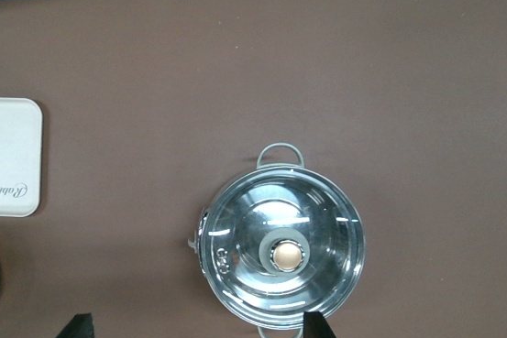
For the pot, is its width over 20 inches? No.
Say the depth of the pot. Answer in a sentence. Measured from the camera, the pot is 19.0 inches away.
